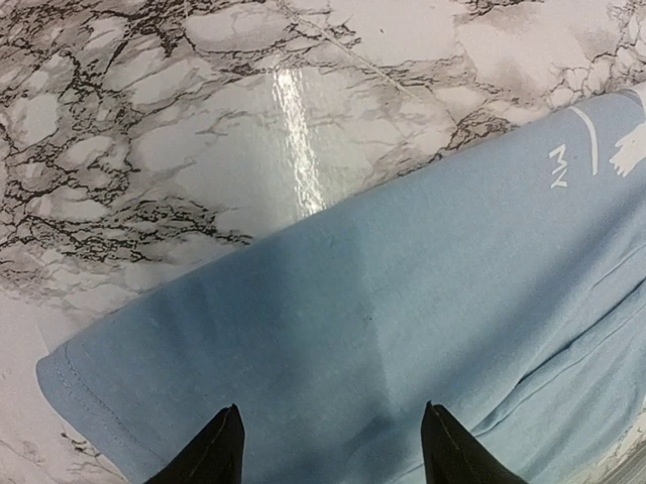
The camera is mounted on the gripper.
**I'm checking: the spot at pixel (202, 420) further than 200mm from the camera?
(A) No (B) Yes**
A

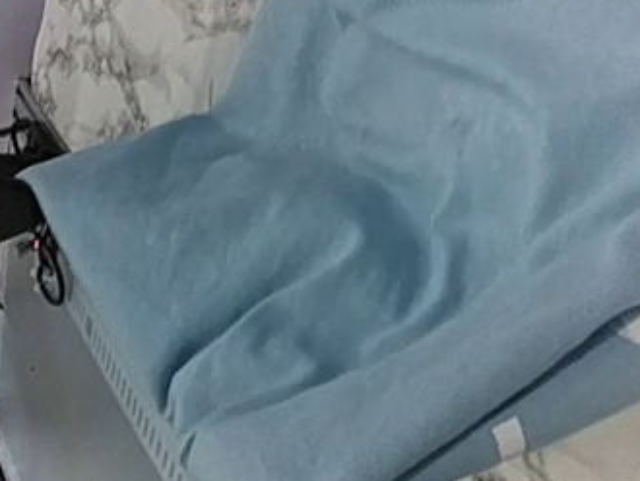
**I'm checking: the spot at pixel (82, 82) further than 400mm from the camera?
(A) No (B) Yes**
B

